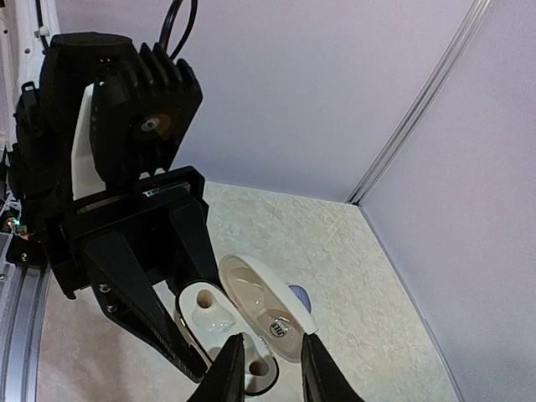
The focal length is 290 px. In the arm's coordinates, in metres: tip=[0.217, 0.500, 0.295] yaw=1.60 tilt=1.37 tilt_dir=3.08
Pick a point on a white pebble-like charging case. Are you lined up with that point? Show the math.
White pebble-like charging case: pixel (260, 307)
Going straight down, the gripper lands at: (264, 353)
Offset right in the picture ≈ -0.003 m
Offset up in the picture ≈ 0.019 m
Picture right, in the arm's axes = (cos(yaw), sin(yaw)) = (cos(1.60), sin(1.60)) = (-0.029, 1.000)
Picture up, in the arm's axes = (-sin(yaw), cos(yaw)) = (-1.000, -0.029)
Move = offset right · picture right + offset up · picture up = -0.003 · (-0.029, 1.000) + 0.019 · (-1.000, -0.029) = (-0.019, -0.004) m
Goal = tip + move = (0.217, 0.500) + (-0.019, -0.004) = (0.198, 0.496) m
Distance to move = √((-0.019)² + (-0.004)²) = 0.019 m
Lined up (within 0.02 m)? 0.019 < 0.02, so yes
